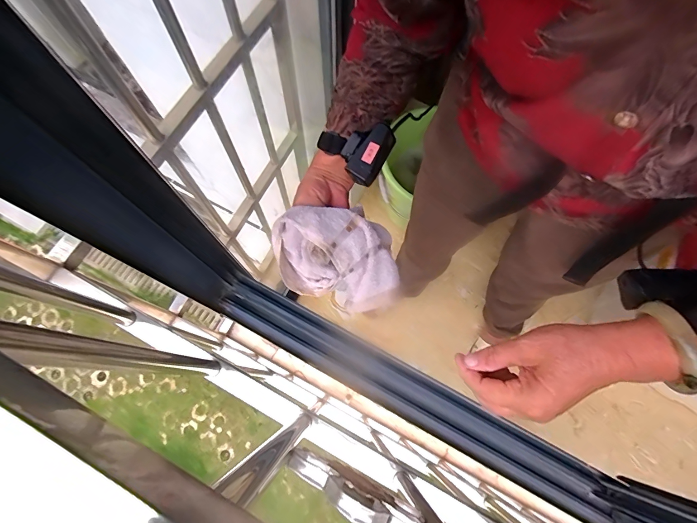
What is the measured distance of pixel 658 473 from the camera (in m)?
1.066

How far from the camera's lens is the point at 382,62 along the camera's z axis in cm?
39.4

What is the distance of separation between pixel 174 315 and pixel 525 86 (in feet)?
2.568

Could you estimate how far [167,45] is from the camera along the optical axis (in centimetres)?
106.9

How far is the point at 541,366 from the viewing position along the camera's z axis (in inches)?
10.99

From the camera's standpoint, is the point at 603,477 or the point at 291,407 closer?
the point at 291,407

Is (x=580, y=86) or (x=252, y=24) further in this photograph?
(x=252, y=24)

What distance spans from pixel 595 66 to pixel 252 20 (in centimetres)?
63.3

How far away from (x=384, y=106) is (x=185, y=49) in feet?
1.009

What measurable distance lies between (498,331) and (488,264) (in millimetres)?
242

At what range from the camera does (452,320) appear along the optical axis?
118.8 cm

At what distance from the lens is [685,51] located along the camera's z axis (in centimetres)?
17.1

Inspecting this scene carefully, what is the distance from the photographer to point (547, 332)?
0.289m

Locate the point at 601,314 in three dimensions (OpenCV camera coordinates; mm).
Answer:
(814, 169, 1152)

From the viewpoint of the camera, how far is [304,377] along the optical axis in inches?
44.43

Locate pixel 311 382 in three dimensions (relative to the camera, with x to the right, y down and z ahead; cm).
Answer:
(-11.7, 37.9, 112.2)

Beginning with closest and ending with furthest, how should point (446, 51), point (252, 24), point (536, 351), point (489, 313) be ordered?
point (536, 351) < point (446, 51) < point (252, 24) < point (489, 313)

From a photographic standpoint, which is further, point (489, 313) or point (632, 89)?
point (489, 313)

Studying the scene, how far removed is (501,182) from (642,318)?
24.0 centimetres

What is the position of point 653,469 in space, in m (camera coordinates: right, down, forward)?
(0.906, 0.617, 1.064)

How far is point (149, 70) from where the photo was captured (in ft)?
3.488

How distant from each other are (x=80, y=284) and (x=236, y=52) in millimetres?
431

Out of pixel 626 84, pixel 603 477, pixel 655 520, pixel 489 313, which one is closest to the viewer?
pixel 626 84
